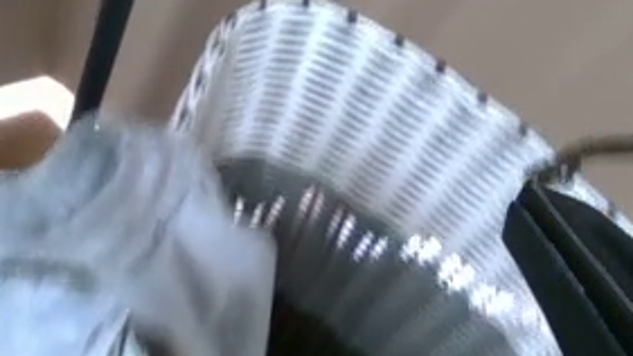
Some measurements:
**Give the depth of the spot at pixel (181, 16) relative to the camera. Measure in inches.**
Close to 29.1 in.

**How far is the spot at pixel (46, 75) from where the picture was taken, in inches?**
Its depth is about 35.1 in.

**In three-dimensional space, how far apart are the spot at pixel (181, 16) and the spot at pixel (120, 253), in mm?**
About 515 mm, straight-line.

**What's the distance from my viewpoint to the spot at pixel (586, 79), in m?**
Somewhere near 0.752 m.

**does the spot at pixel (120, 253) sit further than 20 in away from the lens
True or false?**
False

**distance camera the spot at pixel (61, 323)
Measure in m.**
Approximately 0.324 m.

